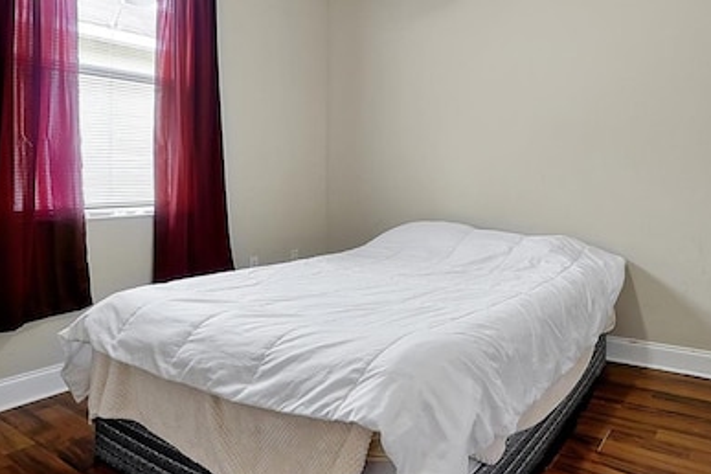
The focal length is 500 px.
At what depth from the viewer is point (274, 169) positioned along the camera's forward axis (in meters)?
3.61

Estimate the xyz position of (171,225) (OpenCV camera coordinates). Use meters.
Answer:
(-1.00, -0.08, 3.01)

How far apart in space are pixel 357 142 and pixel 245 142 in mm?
816

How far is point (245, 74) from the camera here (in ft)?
11.0

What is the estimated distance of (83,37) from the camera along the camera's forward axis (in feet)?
8.73

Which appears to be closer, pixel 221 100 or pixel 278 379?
pixel 278 379

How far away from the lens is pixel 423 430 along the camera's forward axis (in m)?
1.08

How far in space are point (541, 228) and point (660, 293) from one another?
74cm

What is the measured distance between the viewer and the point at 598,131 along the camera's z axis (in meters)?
2.62

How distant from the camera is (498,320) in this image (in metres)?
1.49

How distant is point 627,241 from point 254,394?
2.17 meters

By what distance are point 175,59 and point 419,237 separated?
1707 mm

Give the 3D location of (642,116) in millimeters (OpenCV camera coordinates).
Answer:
(1541, -647, 2457)

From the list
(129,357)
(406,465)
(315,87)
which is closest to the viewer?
(406,465)

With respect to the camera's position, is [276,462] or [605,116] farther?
[605,116]

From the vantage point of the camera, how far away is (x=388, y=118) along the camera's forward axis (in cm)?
356

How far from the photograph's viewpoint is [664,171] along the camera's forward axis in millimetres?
2409

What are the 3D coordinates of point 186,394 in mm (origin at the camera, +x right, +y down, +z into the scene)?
(-476, 453, 1576)

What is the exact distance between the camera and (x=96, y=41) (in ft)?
8.88

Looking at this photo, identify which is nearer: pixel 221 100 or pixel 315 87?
pixel 221 100

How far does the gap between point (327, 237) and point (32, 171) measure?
200cm

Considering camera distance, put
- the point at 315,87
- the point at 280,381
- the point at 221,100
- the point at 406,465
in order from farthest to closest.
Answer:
the point at 315,87 → the point at 221,100 → the point at 280,381 → the point at 406,465

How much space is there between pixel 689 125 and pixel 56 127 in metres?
3.09
